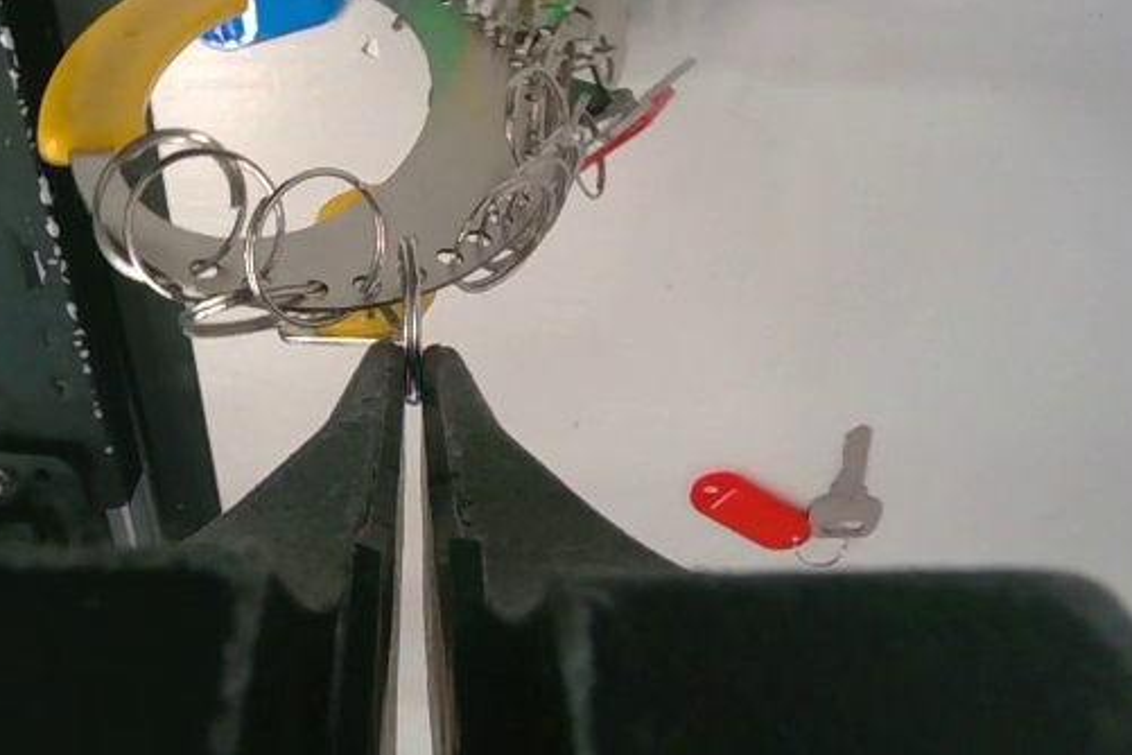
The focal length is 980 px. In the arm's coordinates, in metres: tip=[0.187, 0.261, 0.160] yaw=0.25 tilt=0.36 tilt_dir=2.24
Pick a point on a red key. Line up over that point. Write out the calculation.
Red key: pixel (724, 496)
Where the gripper would land: (494, 29)
Offset right in the image ≈ 0.092 m
Offset up in the image ≈ -0.169 m
Image right, in the arm's axes = (cos(yaw), sin(yaw)) = (cos(0.25), sin(0.25)) = (0.969, 0.247)
Image up, in the arm's axes = (-sin(yaw), cos(yaw)) = (-0.247, 0.969)
Move = offset right × image right + offset up × image up = 0.092 × (0.969, 0.247) + (-0.169) × (-0.247, 0.969) = (0.131, -0.141) m
Target = tip + move = (0.187, 0.261) + (0.131, -0.141) = (0.318, 0.120) m
Length of the move = √(0.131² + (-0.141)²) = 0.192 m
Lined up already (within 0.02 m)? 0.192 ≥ 0.02, so no
